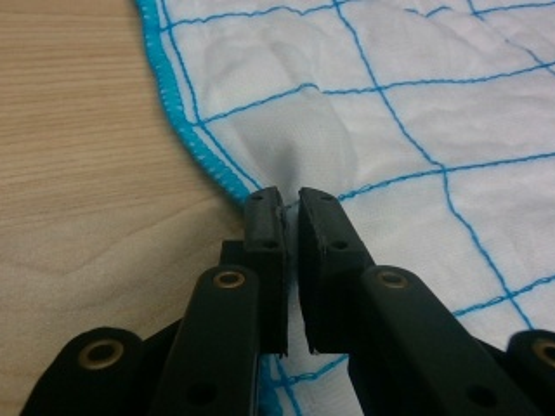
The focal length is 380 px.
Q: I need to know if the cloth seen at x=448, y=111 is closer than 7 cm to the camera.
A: No.
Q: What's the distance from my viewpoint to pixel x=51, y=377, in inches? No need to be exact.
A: 2 in.
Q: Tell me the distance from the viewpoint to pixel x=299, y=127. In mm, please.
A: 121 mm.
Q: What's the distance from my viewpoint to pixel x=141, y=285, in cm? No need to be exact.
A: 10 cm.
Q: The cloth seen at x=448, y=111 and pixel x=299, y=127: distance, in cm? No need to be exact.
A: 8 cm.
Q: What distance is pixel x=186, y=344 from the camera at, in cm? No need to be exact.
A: 5 cm.
